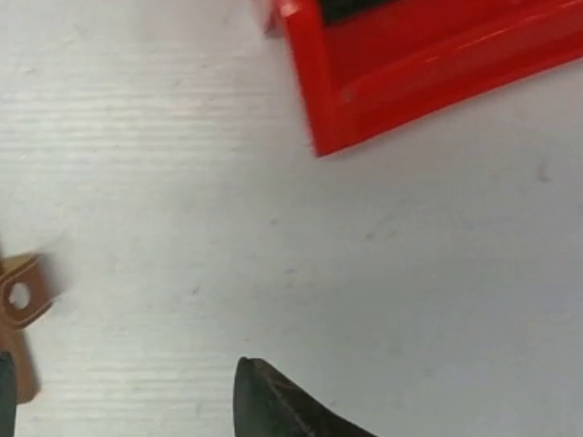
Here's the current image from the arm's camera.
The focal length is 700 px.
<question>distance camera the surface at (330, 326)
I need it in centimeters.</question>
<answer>roughly 28.8 centimeters</answer>
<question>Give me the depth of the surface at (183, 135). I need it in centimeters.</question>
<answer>roughly 27.7 centimeters</answer>
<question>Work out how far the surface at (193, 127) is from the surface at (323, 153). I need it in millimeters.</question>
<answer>roughly 56 millimeters</answer>
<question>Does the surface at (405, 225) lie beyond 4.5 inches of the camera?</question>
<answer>yes</answer>
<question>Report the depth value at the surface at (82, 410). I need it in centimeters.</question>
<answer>roughly 28.4 centimeters</answer>
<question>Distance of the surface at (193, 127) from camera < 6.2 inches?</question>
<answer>no</answer>
